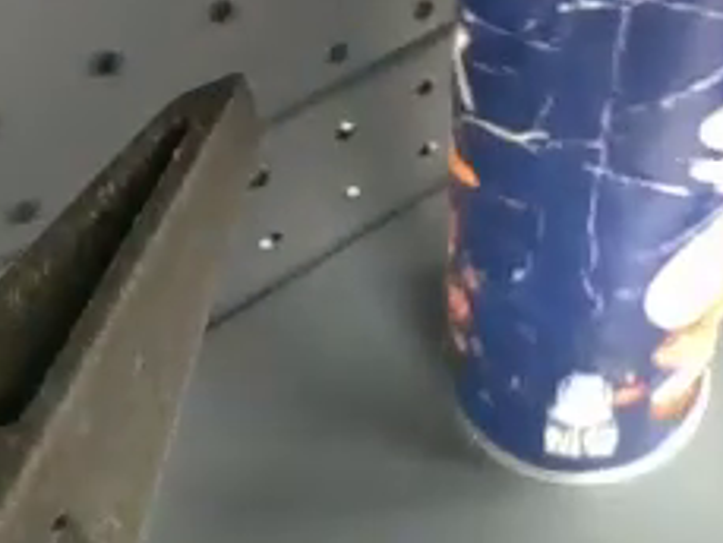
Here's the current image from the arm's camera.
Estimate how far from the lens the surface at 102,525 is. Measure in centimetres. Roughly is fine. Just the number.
10
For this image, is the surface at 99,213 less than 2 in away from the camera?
no
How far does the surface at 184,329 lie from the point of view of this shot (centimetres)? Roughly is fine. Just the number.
12
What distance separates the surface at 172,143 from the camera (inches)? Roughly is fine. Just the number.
5
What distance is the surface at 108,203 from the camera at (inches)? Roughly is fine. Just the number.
4
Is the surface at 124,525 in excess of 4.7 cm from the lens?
yes
